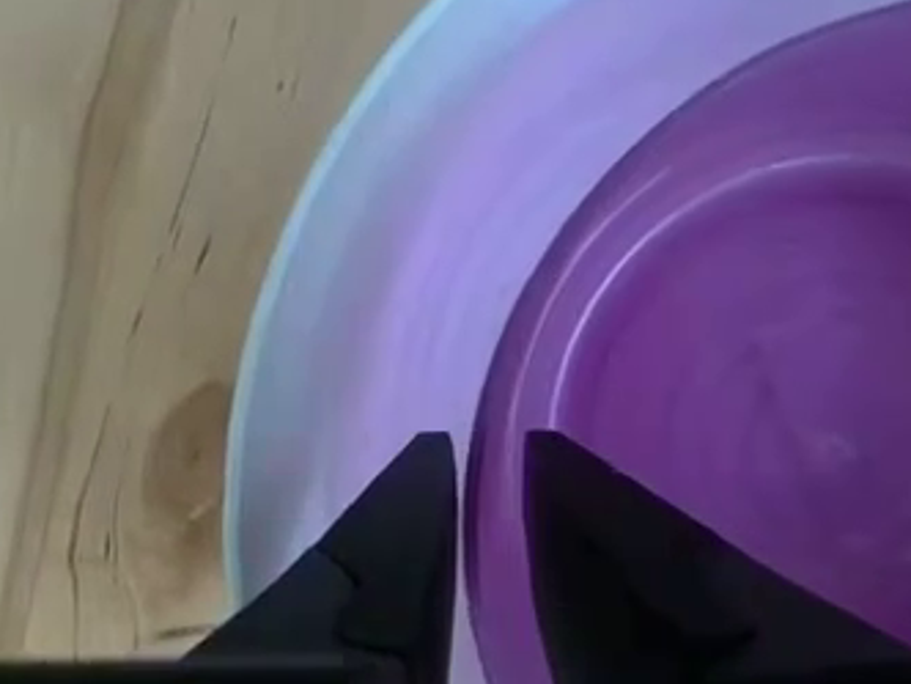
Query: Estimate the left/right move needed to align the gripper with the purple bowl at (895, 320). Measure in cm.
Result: right 6.2 centimeters
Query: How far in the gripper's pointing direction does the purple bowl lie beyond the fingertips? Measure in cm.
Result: 2.7 centimeters
